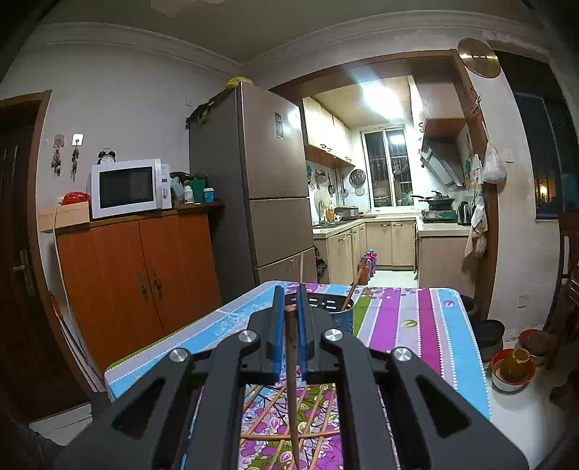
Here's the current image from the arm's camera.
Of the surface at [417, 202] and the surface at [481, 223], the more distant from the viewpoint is the surface at [417, 202].
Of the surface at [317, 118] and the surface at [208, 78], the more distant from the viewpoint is the surface at [317, 118].
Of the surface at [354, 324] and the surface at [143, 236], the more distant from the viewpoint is the surface at [143, 236].
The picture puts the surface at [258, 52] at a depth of 1.49 meters.
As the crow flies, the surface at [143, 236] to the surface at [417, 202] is 3.58 meters.
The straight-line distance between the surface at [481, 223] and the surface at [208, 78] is 2.37 meters.
